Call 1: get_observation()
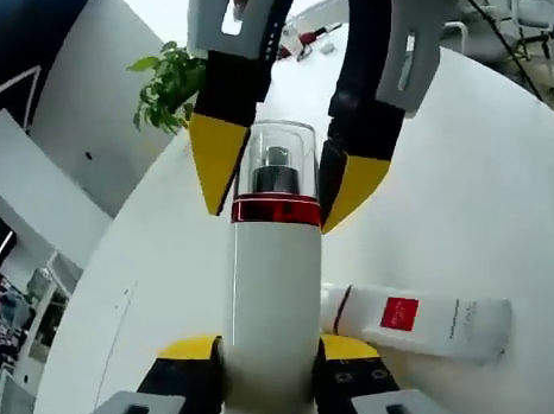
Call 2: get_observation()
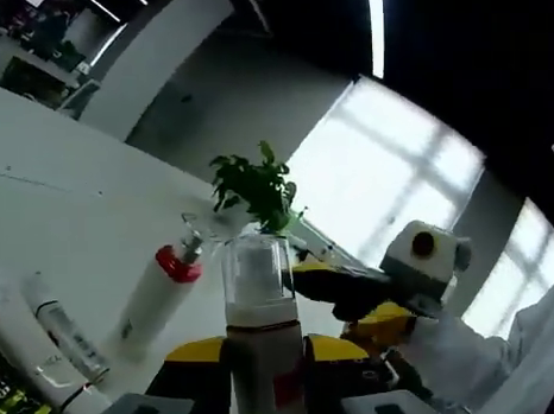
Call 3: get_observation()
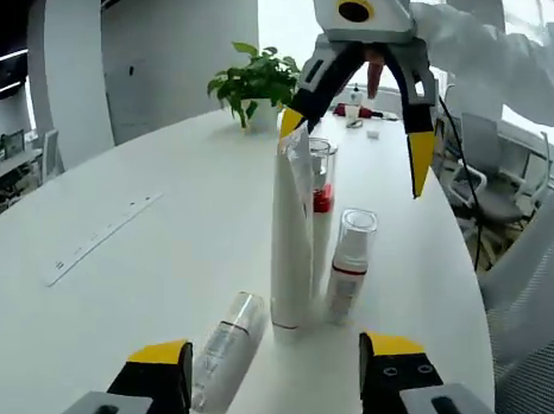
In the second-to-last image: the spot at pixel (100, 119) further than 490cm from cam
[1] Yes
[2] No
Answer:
2
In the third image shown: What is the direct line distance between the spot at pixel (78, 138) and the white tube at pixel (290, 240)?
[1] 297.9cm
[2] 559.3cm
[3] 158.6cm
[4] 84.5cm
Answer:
1
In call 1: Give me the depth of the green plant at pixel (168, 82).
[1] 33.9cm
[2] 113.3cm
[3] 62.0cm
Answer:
3
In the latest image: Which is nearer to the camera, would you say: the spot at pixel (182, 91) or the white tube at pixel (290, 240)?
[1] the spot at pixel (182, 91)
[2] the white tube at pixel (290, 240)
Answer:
2
